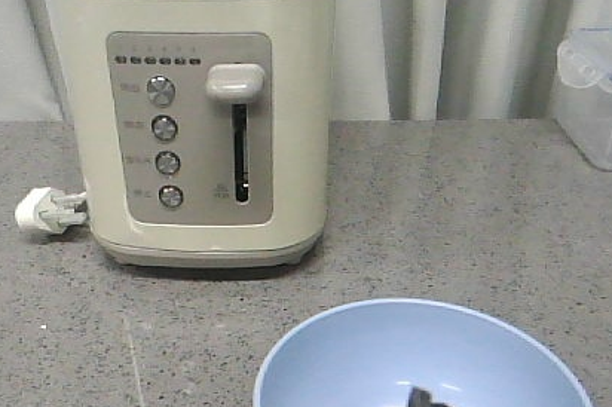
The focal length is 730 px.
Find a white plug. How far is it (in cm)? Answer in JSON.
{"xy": [46, 211], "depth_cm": 47.9}
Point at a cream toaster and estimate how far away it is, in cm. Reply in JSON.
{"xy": [198, 63], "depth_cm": 36.8}
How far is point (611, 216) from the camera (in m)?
0.522
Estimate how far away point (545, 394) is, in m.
0.313
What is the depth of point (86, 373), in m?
0.388
